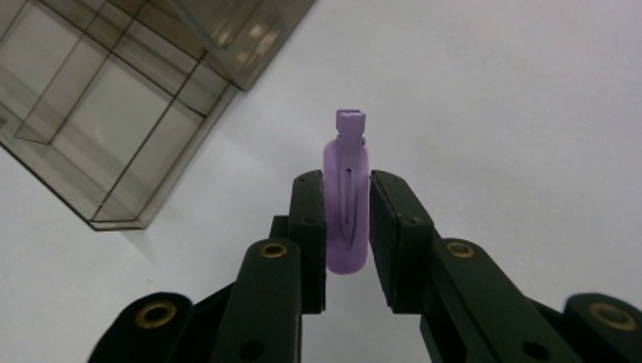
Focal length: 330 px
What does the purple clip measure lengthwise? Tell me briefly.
I'd guess 0.044 m.
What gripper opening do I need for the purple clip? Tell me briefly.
Looks like 0.012 m.
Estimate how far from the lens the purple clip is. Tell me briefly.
It's about 0.088 m away.
